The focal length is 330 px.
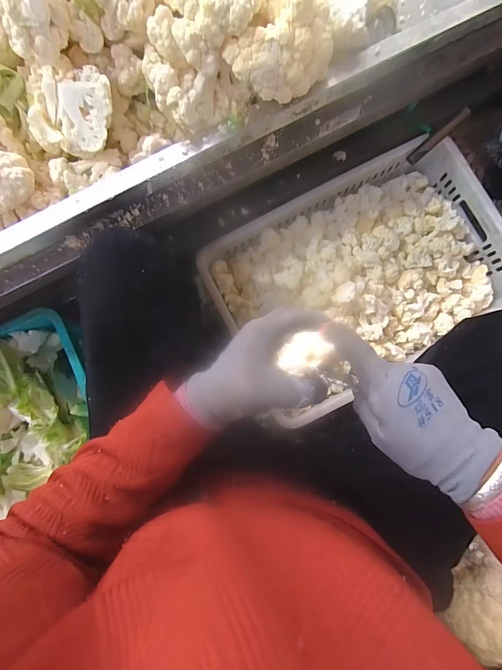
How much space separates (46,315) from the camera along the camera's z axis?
573 millimetres

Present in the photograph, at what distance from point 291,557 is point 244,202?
0.585 metres

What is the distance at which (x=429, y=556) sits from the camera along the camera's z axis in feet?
1.270

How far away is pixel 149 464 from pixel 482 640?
0.524m

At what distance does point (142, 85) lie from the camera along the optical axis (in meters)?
0.430

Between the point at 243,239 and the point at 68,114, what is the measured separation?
1.046 feet

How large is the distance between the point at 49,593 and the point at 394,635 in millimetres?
210

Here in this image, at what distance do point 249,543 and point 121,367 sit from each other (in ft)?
1.054

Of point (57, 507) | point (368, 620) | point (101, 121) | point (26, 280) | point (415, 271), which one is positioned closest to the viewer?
point (368, 620)

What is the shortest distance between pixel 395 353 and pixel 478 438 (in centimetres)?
32.0

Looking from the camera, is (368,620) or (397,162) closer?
(368,620)

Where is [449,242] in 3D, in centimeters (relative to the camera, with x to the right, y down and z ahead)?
(36.5, -17.0, 61.5)

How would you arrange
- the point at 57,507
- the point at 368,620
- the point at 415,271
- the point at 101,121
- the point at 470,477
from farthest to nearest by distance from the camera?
the point at 415,271, the point at 101,121, the point at 57,507, the point at 470,477, the point at 368,620

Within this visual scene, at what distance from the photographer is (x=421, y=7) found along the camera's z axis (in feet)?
1.702

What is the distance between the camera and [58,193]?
1.449 ft

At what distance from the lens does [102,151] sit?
0.436m

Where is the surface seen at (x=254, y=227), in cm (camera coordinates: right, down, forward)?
(0.6, -19.9, 62.2)

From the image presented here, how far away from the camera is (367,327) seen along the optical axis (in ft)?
1.849

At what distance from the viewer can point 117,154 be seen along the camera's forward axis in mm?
444

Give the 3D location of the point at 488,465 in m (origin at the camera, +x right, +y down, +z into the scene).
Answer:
(0.177, 0.097, 0.249)

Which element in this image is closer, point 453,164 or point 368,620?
point 368,620

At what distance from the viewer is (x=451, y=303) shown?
62.1 cm

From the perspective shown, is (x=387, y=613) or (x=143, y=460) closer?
(x=387, y=613)
